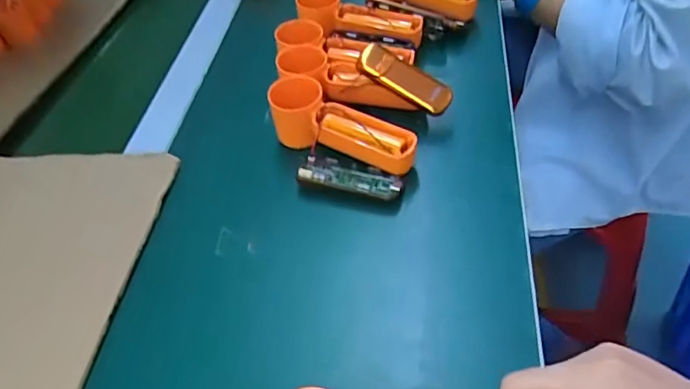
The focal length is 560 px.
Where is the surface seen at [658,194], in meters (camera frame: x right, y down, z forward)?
(0.385, -0.001, 0.684)

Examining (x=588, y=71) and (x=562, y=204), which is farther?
(x=562, y=204)

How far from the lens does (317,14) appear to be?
53.2cm

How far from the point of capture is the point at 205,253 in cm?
40.6

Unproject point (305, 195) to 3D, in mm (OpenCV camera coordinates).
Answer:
(-30, 1, 432)

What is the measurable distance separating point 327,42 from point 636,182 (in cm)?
42.1

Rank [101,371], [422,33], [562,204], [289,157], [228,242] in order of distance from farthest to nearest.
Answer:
[562,204], [422,33], [289,157], [228,242], [101,371]

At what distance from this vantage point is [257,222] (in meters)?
0.420

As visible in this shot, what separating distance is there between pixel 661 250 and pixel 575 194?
0.339m

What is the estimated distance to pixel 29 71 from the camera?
0.655 m

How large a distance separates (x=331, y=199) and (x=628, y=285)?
78.1cm

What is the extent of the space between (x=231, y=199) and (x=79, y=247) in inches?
5.31

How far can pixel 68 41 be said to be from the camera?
693 mm

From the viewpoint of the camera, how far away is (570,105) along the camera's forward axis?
26.79 inches

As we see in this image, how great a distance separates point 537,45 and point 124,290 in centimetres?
52.2

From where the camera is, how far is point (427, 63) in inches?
21.19

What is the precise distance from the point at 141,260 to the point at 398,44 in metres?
0.291

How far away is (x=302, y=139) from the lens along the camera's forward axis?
45.8 centimetres

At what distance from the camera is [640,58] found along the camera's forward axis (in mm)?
540

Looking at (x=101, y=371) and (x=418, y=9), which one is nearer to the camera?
(x=101, y=371)

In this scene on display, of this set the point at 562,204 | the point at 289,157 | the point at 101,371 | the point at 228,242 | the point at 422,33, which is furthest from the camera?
the point at 562,204

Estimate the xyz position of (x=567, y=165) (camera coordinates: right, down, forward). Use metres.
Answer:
(0.277, -0.036, 0.693)

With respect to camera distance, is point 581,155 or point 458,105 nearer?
point 458,105
